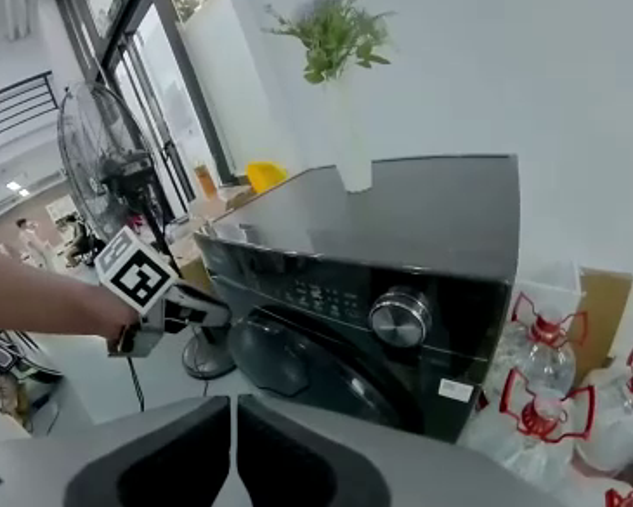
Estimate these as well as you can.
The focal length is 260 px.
Q: Depth reading at point (71, 401) in inches? Digits only.
A: 39.6
Q: Estimate how far from the lens the control panel at pixel (340, 292) is. Give it in inches. Digits only.
A: 13.2
Q: For this image, is the machine at pixel (401, 261) less than 24 inches away from the camera? (yes/no)
A: Yes
Q: Point (226, 105) and point (0, 165): how much farther off is the second one in inches? Digits only.
A: 23.1
Q: please estimate depth for point (306, 299)
Give it in inches. Digits only.
A: 15.1
Q: Please tell me whether point (238, 61) or point (432, 138) is farther from the camera.
A: point (238, 61)
Q: Range to point (181, 235) in inches? Digits only.
A: 64.1
Q: Please determine how far apart point (306, 299) and the machine at pixel (401, 261) are. Give it in inches. Digits only.
A: 6.1
